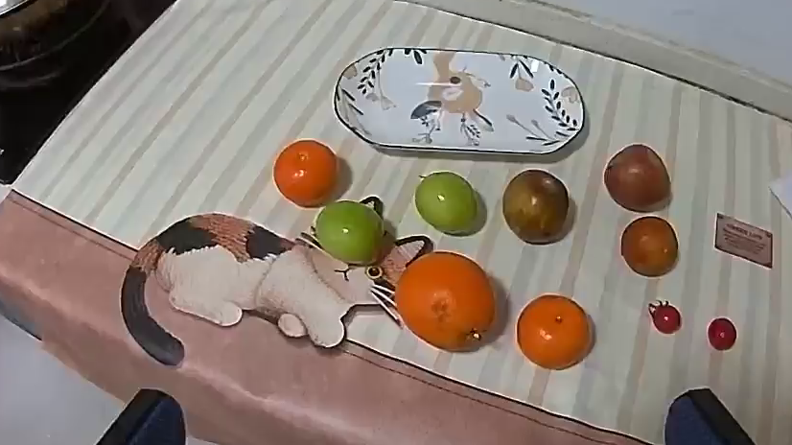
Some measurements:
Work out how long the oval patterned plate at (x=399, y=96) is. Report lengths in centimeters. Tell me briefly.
In real life, the oval patterned plate at (x=399, y=96) is about 27.5 centimeters long.
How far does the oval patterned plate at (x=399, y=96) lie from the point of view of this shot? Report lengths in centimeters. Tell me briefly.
The depth of the oval patterned plate at (x=399, y=96) is 65.2 centimeters.
